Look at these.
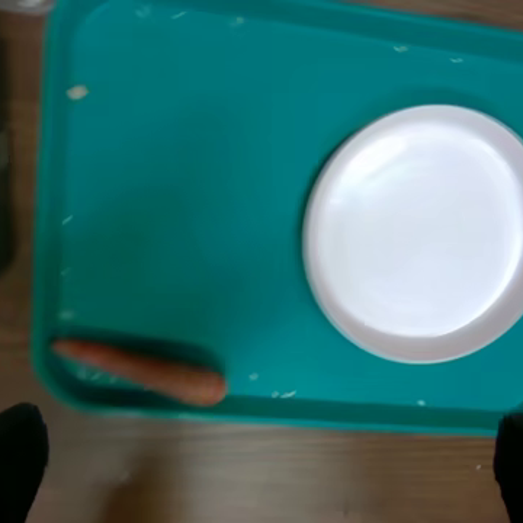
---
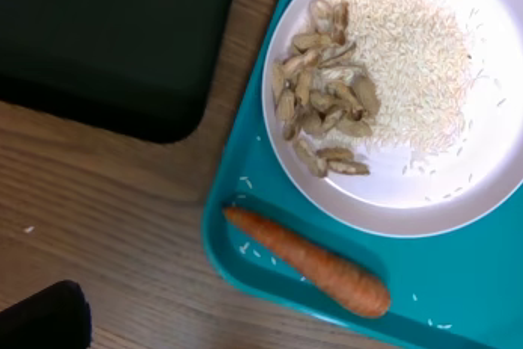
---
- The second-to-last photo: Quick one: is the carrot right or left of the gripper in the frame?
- Left.
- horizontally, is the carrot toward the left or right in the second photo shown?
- Right.
